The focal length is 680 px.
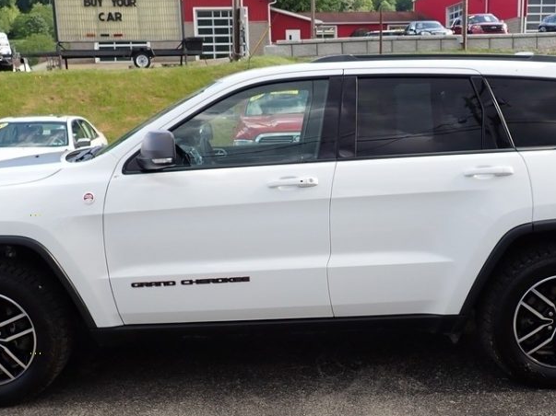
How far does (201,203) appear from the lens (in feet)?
12.0

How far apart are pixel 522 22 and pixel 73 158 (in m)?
53.8

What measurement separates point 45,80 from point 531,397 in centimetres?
2140

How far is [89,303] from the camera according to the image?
3716mm

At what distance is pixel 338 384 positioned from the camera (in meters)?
4.05

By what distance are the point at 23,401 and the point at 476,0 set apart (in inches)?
2495

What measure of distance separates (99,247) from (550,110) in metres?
2.67

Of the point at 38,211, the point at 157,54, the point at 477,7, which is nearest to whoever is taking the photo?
the point at 38,211

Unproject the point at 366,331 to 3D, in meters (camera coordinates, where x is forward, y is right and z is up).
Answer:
(3.89, 0.51, -0.71)

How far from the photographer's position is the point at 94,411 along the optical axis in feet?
12.4

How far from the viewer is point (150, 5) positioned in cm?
2865

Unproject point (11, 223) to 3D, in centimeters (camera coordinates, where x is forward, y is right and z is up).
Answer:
(365, -142, -8)

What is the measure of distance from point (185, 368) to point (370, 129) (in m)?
1.92

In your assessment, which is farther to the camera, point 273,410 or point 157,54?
point 157,54

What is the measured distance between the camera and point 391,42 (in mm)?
32329

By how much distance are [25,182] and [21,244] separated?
347 millimetres

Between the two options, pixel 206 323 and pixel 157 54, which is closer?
pixel 206 323

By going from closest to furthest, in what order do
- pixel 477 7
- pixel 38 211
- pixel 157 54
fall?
pixel 38 211 < pixel 157 54 < pixel 477 7

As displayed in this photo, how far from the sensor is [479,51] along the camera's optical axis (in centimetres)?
3085

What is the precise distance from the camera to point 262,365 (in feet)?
14.3

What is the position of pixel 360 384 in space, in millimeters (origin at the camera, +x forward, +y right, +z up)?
(4047, 499, -1061)

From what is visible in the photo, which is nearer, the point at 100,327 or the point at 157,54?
the point at 100,327

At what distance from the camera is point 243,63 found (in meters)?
24.6
